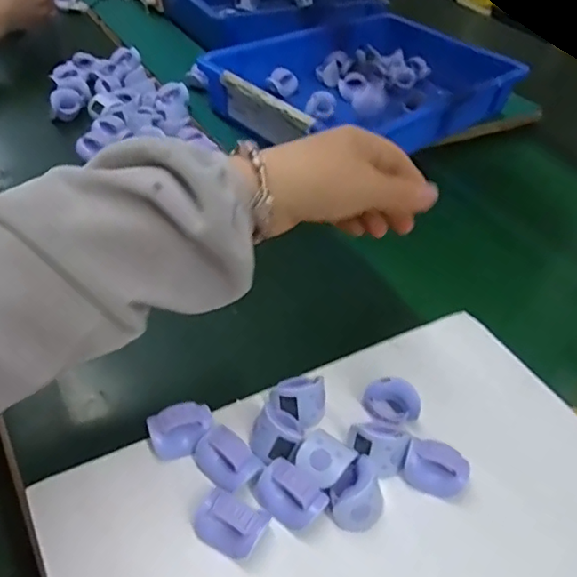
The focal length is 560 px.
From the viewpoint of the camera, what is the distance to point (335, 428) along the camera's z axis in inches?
16.02

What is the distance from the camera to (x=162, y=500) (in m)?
0.372

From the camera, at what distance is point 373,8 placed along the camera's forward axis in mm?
823

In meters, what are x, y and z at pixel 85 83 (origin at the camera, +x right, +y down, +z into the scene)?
(-0.247, -0.250, 0.689)

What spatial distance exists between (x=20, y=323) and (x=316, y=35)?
62.4cm

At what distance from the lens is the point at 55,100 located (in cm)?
64.7

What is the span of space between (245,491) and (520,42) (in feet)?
5.220

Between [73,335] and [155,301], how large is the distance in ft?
0.150

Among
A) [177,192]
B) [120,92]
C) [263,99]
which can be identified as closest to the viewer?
[177,192]

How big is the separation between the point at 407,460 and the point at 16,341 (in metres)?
0.246

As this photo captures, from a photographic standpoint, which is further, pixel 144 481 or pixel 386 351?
pixel 386 351

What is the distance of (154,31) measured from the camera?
2.994 feet

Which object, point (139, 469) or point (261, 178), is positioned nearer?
point (261, 178)

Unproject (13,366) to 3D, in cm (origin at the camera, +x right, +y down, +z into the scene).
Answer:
(-12.8, 3.6, 26.1)

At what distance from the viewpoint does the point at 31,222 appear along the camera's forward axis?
25.6 cm

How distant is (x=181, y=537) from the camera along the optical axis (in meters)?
0.368

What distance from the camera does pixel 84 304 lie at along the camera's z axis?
274 mm

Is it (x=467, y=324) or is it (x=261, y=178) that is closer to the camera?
(x=261, y=178)

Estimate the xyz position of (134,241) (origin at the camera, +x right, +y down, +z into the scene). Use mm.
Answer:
(-77, -24, 282)

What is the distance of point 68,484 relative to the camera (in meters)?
0.353

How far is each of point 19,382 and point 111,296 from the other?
2.35 inches

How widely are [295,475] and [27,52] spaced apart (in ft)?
2.760

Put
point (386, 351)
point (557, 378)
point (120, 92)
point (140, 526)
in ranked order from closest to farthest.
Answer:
point (140, 526)
point (386, 351)
point (120, 92)
point (557, 378)
